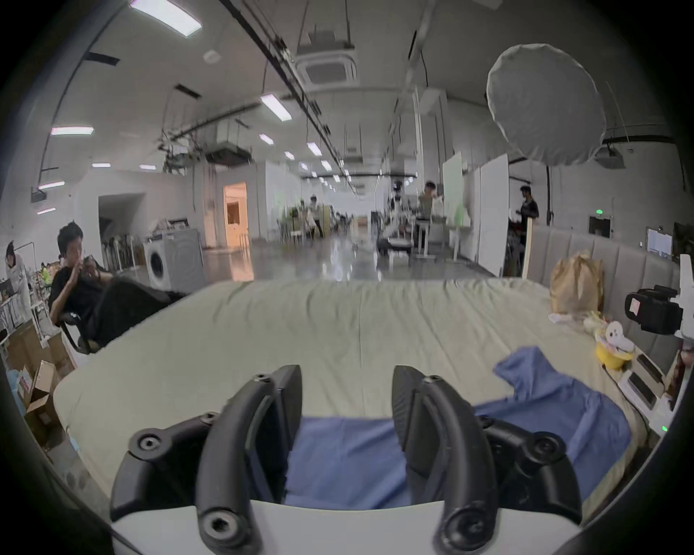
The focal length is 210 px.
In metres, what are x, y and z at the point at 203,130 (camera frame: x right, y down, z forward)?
(-4.748, -4.903, 4.514)

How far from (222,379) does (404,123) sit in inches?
301.68

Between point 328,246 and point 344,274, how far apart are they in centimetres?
247.5

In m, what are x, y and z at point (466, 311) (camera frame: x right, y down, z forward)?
(0.437, 0.122, 0.669)

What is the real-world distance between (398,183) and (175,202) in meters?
6.92

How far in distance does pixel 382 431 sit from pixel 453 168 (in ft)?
15.01

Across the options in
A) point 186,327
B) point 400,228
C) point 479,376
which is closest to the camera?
point 479,376

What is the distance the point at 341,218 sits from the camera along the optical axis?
6993 mm

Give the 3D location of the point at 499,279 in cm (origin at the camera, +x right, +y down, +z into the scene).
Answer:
(88.6, 0.8, 99.0)

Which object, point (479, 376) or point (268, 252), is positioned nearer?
point (479, 376)

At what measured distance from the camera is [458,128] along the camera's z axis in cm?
476.7

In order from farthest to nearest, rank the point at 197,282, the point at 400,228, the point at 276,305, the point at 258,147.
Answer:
the point at 258,147, the point at 400,228, the point at 197,282, the point at 276,305

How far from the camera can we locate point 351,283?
3.347ft

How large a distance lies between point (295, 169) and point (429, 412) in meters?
8.22

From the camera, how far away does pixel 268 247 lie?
5760 millimetres

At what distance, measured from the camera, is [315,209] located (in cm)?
670.4

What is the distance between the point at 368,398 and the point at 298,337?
0.28m

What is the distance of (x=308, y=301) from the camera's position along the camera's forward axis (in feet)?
2.64

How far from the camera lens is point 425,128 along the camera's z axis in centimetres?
472.1

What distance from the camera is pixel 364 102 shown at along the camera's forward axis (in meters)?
4.84

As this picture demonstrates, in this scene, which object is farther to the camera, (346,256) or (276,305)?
(346,256)

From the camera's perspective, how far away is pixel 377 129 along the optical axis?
597.8 centimetres
